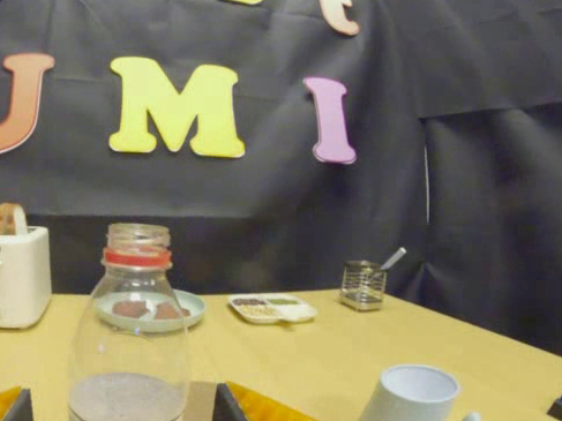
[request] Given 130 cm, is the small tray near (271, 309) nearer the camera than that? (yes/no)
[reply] Yes.
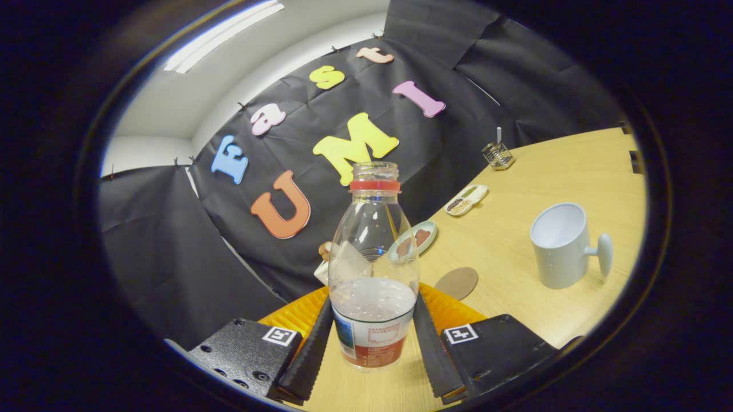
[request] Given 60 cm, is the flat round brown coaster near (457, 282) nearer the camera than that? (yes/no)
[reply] Yes.
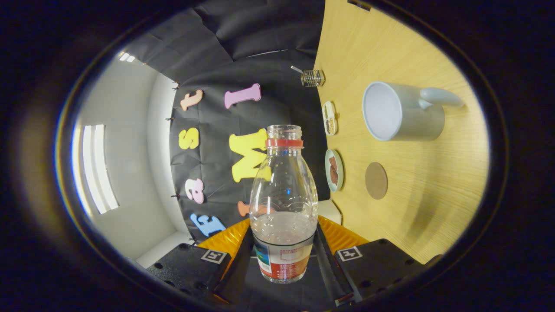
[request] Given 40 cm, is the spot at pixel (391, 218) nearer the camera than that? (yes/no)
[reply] Yes.
